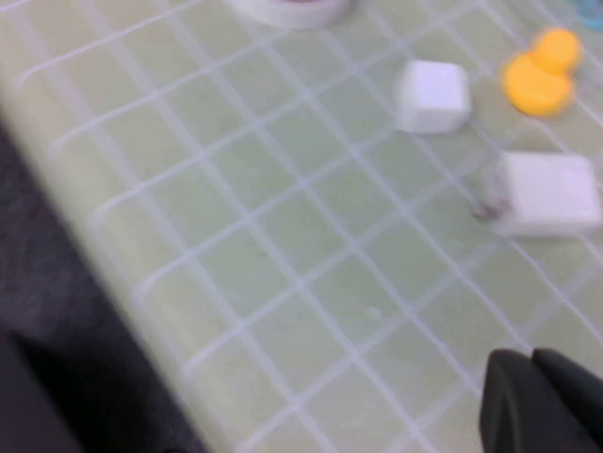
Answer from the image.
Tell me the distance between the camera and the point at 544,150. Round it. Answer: Around 0.37 m.
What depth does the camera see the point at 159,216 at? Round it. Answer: Around 0.31 m.
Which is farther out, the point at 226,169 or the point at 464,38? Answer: The point at 464,38.
